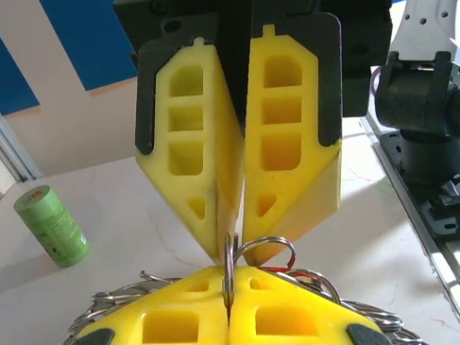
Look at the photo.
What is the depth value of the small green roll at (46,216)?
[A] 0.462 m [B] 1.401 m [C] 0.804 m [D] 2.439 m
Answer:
A
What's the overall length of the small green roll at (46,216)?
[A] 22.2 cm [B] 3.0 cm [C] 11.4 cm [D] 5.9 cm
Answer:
C
